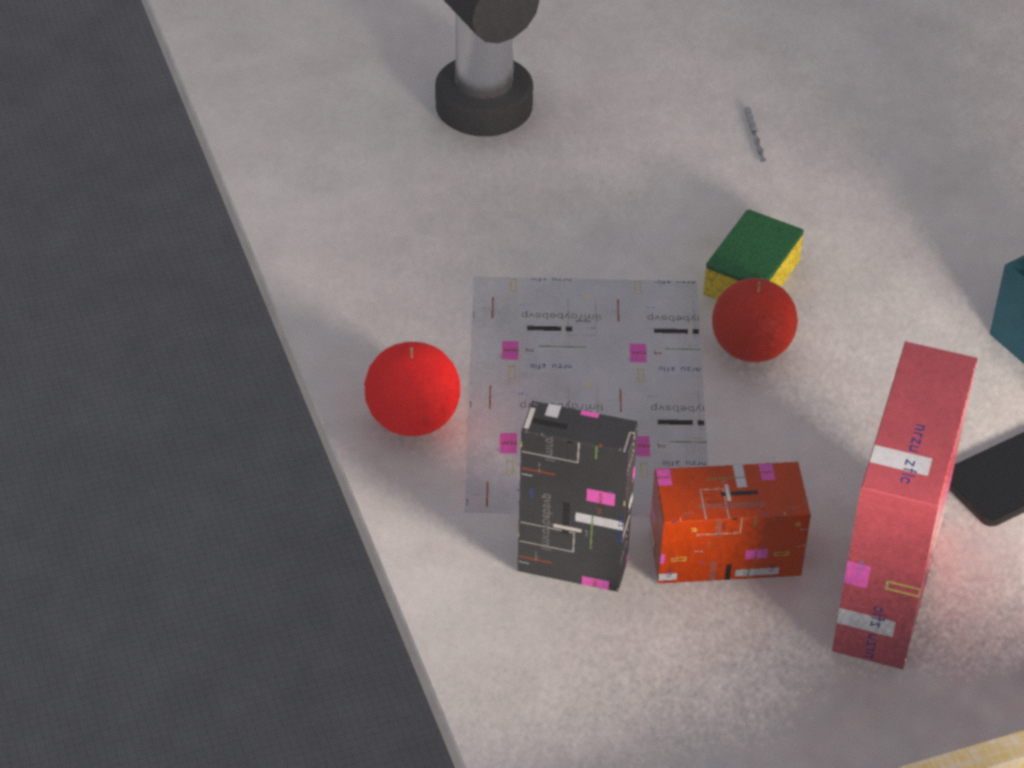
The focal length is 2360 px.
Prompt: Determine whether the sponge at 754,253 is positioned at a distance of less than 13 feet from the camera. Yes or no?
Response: yes

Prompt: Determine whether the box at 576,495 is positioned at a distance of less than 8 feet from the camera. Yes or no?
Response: yes

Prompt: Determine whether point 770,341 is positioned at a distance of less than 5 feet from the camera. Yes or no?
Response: no

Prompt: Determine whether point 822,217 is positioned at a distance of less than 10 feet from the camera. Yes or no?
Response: yes

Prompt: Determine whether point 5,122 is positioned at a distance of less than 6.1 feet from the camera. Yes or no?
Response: no

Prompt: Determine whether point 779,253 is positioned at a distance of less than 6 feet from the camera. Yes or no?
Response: no

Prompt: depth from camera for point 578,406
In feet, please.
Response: 6.9 feet

